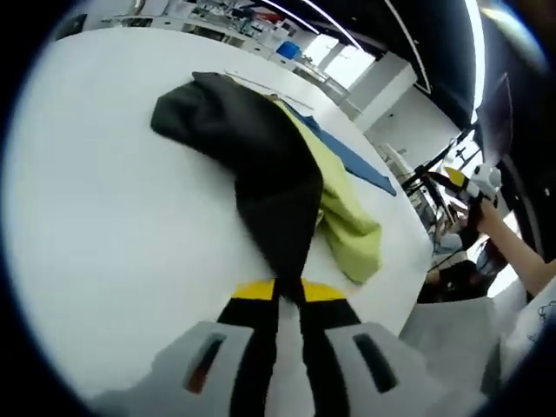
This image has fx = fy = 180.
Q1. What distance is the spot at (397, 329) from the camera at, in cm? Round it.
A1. I'd say 17 centimeters.

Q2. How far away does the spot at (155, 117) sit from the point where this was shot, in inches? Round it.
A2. Estimated at 5 inches.

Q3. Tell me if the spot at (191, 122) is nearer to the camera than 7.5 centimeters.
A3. no

